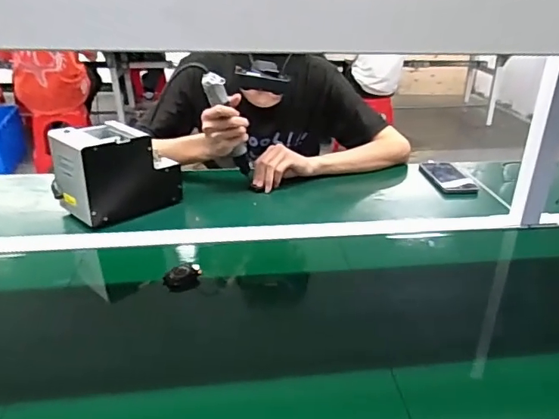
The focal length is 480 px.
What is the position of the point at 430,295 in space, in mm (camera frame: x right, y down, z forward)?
(355, 202, 1120)

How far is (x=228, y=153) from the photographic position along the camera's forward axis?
0.94m

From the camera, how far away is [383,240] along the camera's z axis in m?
1.14

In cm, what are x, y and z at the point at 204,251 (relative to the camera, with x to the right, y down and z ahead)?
(-15.7, 8.8, 103.2)

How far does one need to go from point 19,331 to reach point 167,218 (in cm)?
72.7

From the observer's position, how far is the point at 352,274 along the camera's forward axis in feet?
4.03

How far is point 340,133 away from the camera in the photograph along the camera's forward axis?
122.4 cm

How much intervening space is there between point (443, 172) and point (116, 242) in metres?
0.71

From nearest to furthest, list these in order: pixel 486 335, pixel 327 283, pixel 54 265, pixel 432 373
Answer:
pixel 54 265
pixel 486 335
pixel 432 373
pixel 327 283

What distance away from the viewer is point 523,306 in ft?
3.00

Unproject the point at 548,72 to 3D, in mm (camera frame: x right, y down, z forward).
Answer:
(438, -222, 762)

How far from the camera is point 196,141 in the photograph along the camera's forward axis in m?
0.97

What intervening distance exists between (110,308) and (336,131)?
834 mm

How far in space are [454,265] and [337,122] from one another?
45.0cm

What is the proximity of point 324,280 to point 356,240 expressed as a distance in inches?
6.33

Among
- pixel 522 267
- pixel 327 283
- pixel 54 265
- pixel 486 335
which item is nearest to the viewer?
pixel 54 265

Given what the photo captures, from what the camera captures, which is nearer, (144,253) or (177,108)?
(144,253)

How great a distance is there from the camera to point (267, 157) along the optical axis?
3.256ft

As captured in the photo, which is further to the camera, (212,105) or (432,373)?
(432,373)

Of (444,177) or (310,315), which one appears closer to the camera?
(444,177)

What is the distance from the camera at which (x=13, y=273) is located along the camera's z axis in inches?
30.71

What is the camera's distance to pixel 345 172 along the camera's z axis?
1090 millimetres

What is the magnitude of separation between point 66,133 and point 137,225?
19.3 cm
